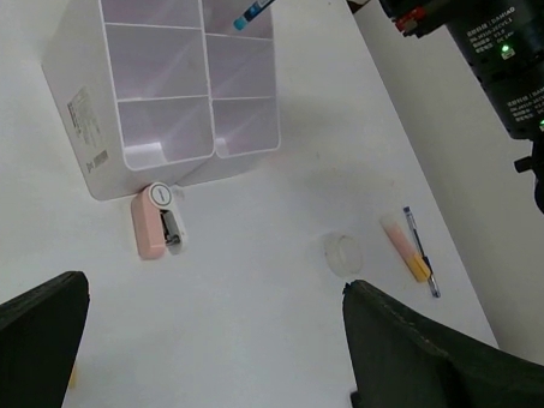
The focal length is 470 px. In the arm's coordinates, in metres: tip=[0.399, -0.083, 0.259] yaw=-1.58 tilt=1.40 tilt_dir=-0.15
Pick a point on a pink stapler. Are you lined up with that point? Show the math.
Pink stapler: at (157, 225)
Going straight down, the gripper lands at: (6, 386)
Error right in the picture: about 0.092 m
Error up in the picture: about 0.146 m
Picture right, in the arm's axes = (cos(yaw), sin(yaw)) = (cos(-1.58), sin(-1.58)) = (-0.009, -1.000)
Picture up, in the arm's axes = (-sin(yaw), cos(yaw)) = (1.000, -0.009)
Move = error right * picture right + error up * picture up = 0.092 * (-0.009, -1.000) + 0.146 * (1.000, -0.009) = (0.145, -0.093) m
New position = tip + move = (0.399, -0.083) + (0.145, -0.093) = (0.544, -0.176) m
Distance to move = sqrt(0.145^2 + (-0.093)^2) = 0.172 m
Lined up (within 0.02 m)? 0.172 >= 0.02, so no
